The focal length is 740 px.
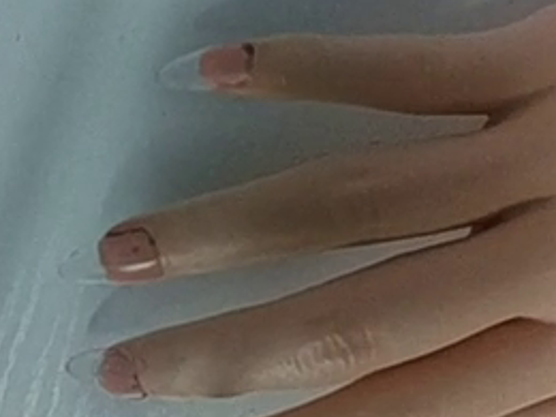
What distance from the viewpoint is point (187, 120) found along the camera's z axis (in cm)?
15.8

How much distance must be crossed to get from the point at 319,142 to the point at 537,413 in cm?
7.3

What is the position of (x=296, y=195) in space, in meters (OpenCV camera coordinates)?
(0.003, -0.002, 0.124)

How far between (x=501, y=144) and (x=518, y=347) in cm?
3.5

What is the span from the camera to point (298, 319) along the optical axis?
123mm

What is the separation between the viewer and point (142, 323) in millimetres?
159

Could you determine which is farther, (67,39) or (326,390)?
(67,39)

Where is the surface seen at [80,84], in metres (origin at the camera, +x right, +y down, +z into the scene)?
(-0.044, -0.027, 0.158)

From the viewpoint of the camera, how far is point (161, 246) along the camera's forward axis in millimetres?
127

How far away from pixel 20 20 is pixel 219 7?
46mm

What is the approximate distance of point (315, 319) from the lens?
123 mm

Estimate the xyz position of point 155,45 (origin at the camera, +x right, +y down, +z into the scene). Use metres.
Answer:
(-0.027, -0.036, 0.157)

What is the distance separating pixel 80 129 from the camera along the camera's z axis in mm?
158

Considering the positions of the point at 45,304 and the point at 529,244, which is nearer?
the point at 529,244

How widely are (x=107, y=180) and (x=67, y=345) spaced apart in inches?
1.52

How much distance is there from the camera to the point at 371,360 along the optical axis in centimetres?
12.3

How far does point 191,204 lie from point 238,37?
1.83 inches

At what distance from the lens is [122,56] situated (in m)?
0.158

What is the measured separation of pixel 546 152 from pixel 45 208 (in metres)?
0.105

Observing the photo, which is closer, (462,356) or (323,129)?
(462,356)

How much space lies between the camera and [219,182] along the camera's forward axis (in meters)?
0.158
